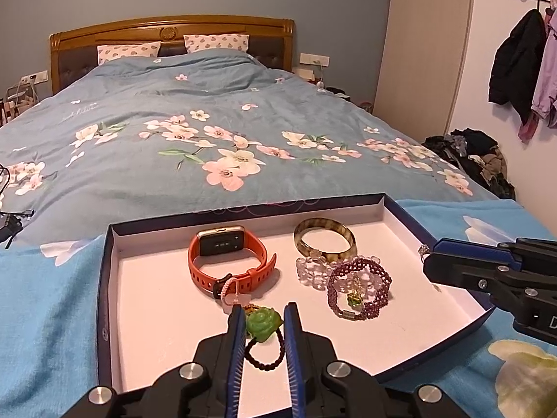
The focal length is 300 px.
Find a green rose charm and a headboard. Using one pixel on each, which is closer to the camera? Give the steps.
Green rose charm: pixel (263, 321), depth ≈ 12.4 cm
Headboard: pixel (271, 43), depth ≈ 184.6 cm
Compare the depths: 12.4 < 184.6
Closer: green rose charm
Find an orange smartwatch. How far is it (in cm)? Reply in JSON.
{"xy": [214, 242], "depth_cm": 25.8}
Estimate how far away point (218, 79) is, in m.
1.438
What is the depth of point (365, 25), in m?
1.951
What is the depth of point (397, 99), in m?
2.122
